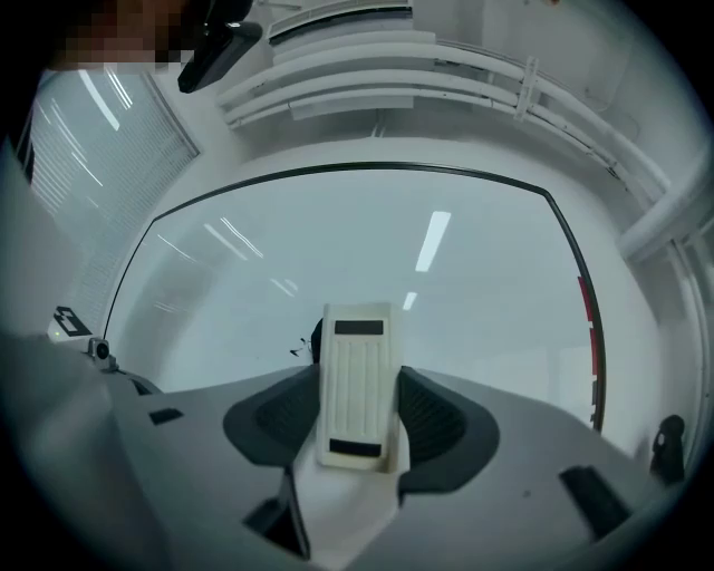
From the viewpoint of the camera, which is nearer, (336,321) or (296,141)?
(336,321)

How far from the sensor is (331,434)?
0.269ft

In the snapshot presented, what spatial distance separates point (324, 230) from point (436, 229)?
0.132 meters

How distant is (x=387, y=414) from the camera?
0.083m

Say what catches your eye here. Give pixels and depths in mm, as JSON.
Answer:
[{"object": "eraser", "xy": [358, 379], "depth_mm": 93}]

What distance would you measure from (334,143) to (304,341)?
49.73 inches

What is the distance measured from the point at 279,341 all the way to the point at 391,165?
0.965 feet

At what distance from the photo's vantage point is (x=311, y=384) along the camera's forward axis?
0.284 ft

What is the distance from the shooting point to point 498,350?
0.116 meters

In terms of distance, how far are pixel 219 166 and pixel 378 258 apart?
158.2 centimetres

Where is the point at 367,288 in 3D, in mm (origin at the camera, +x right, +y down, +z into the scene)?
(9, 4, 157)

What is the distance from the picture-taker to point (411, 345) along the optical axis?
0.429 ft

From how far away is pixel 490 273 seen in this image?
14.5cm

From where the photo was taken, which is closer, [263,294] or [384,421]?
[384,421]

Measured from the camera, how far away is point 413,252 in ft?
0.547

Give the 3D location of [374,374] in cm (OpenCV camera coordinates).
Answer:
(1.0, 5.4, 9.4)

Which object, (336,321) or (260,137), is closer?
(336,321)

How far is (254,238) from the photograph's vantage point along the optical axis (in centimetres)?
21.3
